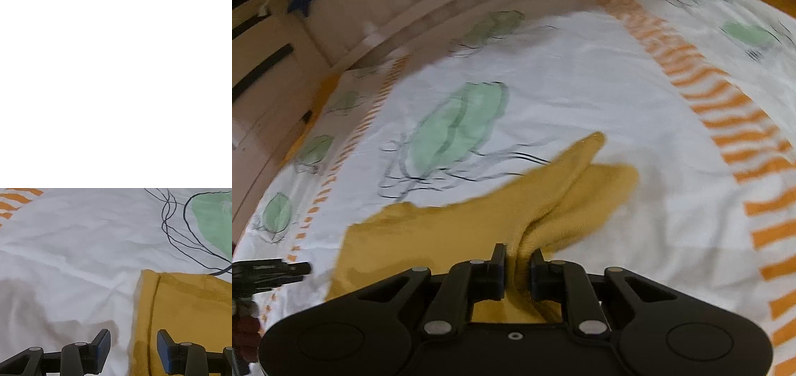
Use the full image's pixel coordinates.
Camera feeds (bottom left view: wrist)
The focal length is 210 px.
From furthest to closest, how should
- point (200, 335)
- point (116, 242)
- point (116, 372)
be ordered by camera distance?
point (116, 242) → point (200, 335) → point (116, 372)

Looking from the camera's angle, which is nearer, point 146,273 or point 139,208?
point 146,273

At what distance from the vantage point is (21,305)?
8.35 inches

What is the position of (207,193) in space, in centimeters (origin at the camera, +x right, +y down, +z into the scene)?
(21.0, -21.2, 42.2)

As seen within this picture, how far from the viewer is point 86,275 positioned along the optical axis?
0.815 ft

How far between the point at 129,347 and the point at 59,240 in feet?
0.559

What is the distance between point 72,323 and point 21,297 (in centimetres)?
6.7

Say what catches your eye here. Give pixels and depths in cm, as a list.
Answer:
- white bedsheet (80, 240): 28.2 cm

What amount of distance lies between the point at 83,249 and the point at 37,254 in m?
0.062

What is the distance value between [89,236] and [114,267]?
0.216 ft

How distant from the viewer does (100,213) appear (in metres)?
0.325

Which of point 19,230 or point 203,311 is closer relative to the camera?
point 203,311

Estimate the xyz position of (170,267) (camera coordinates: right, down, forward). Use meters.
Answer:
(0.074, -0.020, 0.276)

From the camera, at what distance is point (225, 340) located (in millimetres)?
211

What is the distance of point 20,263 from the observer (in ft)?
0.805

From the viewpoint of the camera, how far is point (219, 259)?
302mm

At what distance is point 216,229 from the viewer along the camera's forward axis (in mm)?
349

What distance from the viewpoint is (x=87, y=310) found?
0.221 m
